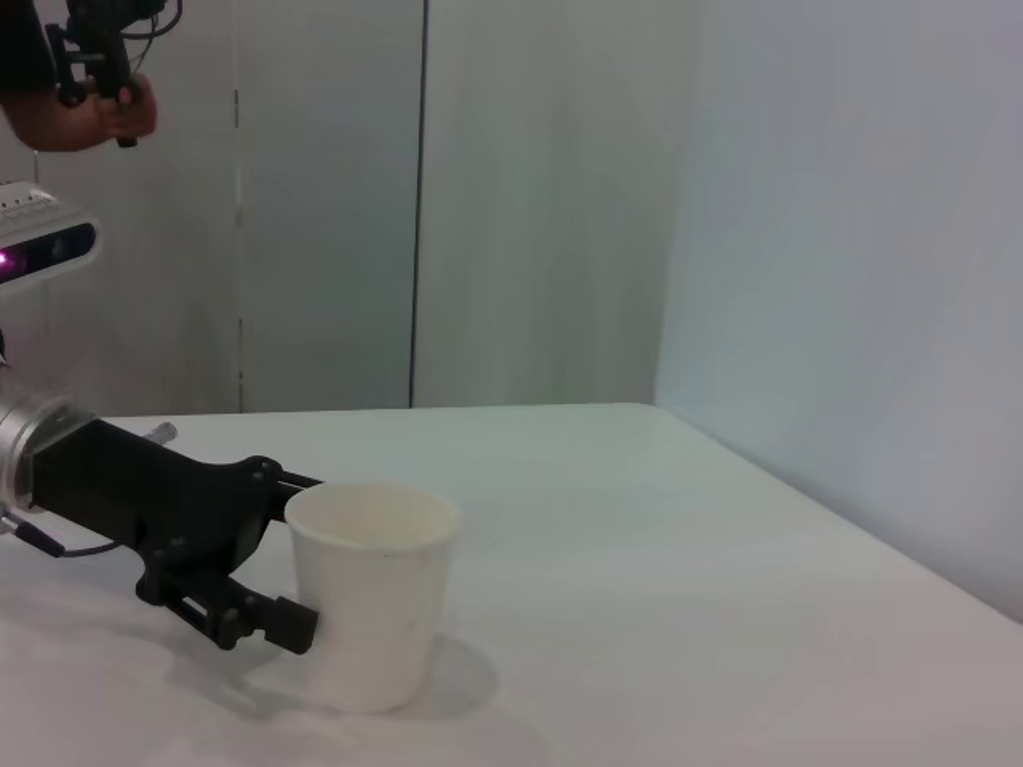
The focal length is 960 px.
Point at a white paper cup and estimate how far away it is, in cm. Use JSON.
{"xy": [360, 587], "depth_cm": 38.7}
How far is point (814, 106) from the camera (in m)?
0.718
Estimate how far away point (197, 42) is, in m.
1.728
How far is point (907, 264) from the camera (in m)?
0.645
